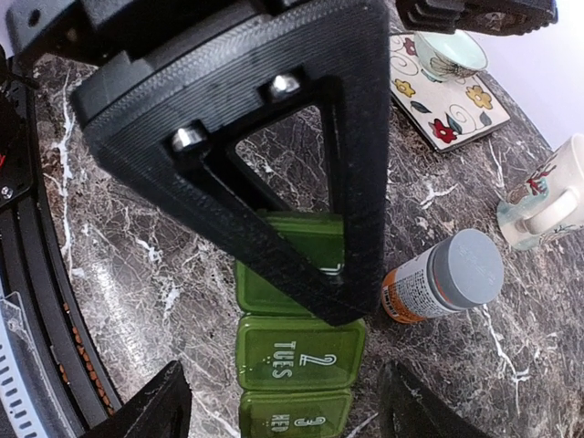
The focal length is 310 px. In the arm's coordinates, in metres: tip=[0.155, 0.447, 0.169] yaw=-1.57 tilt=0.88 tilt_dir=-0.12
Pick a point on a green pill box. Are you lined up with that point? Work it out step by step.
Green pill box: pixel (311, 414)
Going straight down, the gripper lands at: (284, 378)
Error right in the picture ≈ 0.011 m
Error up in the picture ≈ -0.014 m
Picture right, in the arm's axes = (cos(yaw), sin(yaw)) = (cos(-1.57), sin(-1.57)) = (0.001, -1.000)
Picture up, in the arm's axes = (-sin(yaw), cos(yaw)) = (1.000, 0.001)
Move = error right * picture right + error up * picture up = 0.011 * (0.001, -1.000) + (-0.014) * (1.000, 0.001) = (-0.014, -0.011) m
Goal = tip + move = (0.155, 0.447) + (-0.014, -0.011) = (0.141, 0.436) m
Length of the move = sqrt((-0.014)^2 + (-0.011)^2) = 0.018 m
Lined up (within 0.02 m)? 0.018 < 0.02, so yes
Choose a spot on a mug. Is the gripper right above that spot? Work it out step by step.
Mug: pixel (540, 212)
Going straight down, the gripper lands at: (284, 378)
Error right in the picture ≈ 0.237 m
Error up in the picture ≈ 0.103 m
Picture right, in the arm's axes = (cos(yaw), sin(yaw)) = (cos(-1.57), sin(-1.57)) = (0.001, -1.000)
Picture up, in the arm's axes = (-sin(yaw), cos(yaw)) = (1.000, 0.001)
Move = error right * picture right + error up * picture up = 0.237 * (0.001, -1.000) + 0.103 * (1.000, 0.001) = (0.103, -0.237) m
Goal = tip + move = (0.155, 0.447) + (0.103, -0.237) = (0.258, 0.210) m
Length of the move = sqrt(0.103^2 + (-0.237)^2) = 0.258 m
Lined up (within 0.02 m)? 0.258 >= 0.02, so no
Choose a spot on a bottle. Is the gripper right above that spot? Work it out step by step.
Bottle: pixel (457, 277)
Going straight down, the gripper lands at: (284, 378)
Error right in the picture ≈ 0.113 m
Error up in the picture ≈ 0.046 m
Picture right, in the arm's axes = (cos(yaw), sin(yaw)) = (cos(-1.57), sin(-1.57)) = (0.001, -1.000)
Picture up, in the arm's axes = (-sin(yaw), cos(yaw)) = (1.000, 0.001)
Move = error right * picture right + error up * picture up = 0.113 * (0.001, -1.000) + 0.046 * (1.000, 0.001) = (0.046, -0.113) m
Goal = tip + move = (0.155, 0.447) + (0.046, -0.113) = (0.201, 0.334) m
Length of the move = sqrt(0.046^2 + (-0.113)^2) = 0.122 m
Lined up (within 0.02 m)? 0.122 >= 0.02, so no
